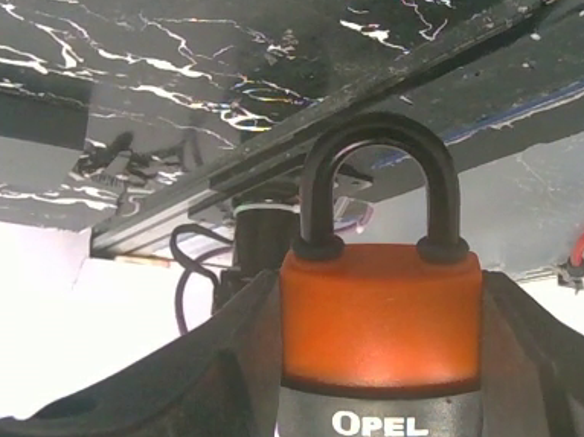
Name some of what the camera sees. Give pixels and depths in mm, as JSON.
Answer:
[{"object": "shackle", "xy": [380, 186], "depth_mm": 547}]

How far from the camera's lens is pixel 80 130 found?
0.421 metres

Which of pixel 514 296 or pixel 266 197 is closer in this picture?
pixel 514 296

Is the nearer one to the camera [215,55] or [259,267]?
[215,55]

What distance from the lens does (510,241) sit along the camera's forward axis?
720mm

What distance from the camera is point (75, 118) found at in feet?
1.379

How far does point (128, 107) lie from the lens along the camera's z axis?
41.8 cm

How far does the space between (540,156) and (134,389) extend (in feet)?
1.415

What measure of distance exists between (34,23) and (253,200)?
0.265m

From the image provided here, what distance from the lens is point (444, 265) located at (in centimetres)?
13.5

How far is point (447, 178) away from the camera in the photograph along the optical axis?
13.3 cm

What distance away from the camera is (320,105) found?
1.311 ft

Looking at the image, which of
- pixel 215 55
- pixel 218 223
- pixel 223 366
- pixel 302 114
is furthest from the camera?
pixel 218 223

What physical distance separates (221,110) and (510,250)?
0.476 m

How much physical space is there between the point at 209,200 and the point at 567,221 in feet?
1.150

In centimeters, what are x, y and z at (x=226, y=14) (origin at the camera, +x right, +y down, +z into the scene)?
(-2.9, -9.4, 30.9)

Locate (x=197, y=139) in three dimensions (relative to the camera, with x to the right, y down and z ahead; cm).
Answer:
(-6.2, -5.4, 46.1)

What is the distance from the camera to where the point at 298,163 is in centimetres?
49.4
